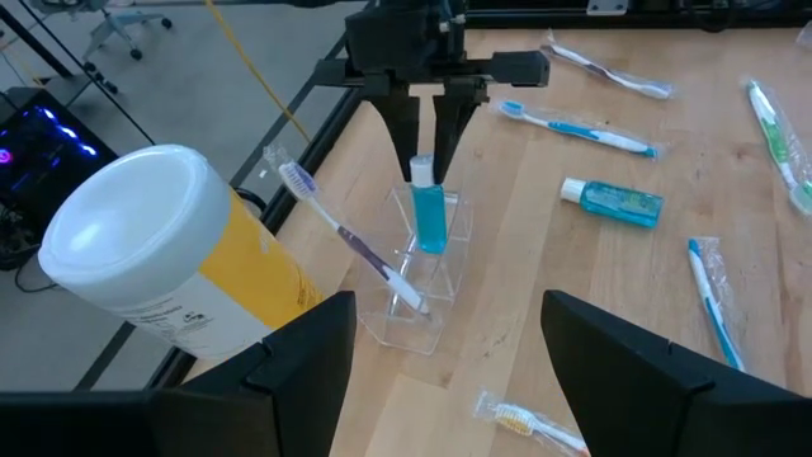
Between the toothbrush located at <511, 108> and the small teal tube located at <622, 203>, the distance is 0.19 m.
